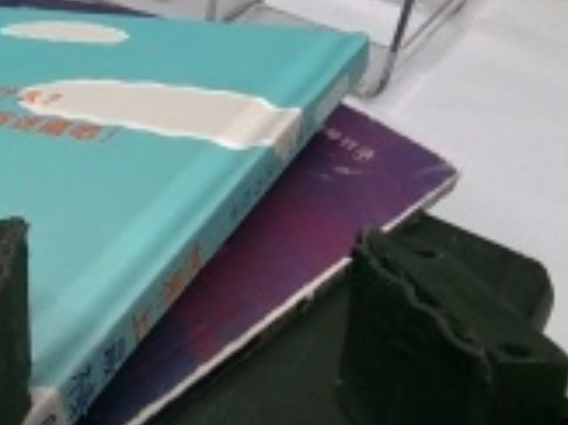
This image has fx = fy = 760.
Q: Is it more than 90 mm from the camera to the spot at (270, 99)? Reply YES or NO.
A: YES.
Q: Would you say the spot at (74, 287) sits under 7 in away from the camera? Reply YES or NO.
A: YES.
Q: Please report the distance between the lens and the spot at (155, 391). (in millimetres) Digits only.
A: 134
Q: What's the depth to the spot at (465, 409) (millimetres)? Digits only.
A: 72
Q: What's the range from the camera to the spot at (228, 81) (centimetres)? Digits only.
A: 19.9
